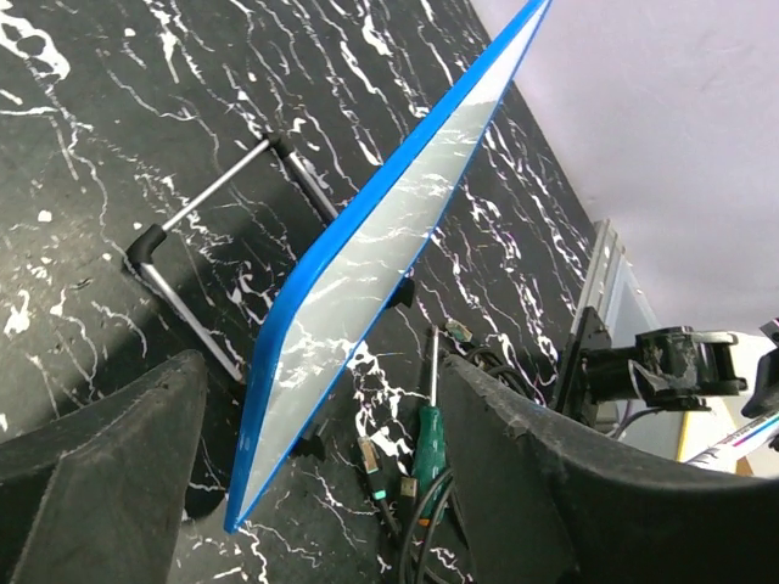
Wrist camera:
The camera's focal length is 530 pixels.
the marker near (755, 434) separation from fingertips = 0.243 m
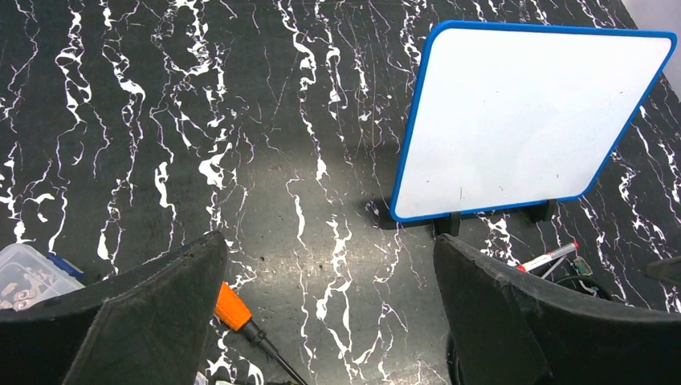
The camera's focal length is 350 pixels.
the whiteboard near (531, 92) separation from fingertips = 0.305 m
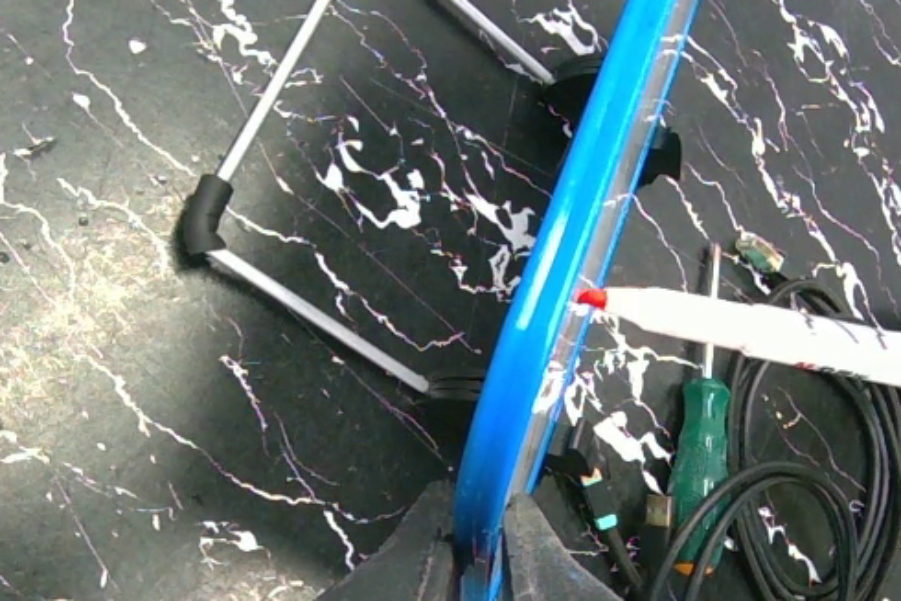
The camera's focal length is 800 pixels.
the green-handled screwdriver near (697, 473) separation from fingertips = 0.221 m
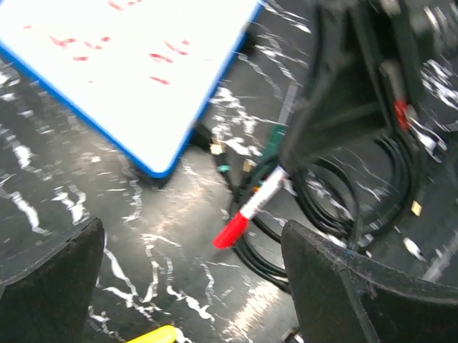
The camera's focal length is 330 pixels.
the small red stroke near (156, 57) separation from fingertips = 0.218 m
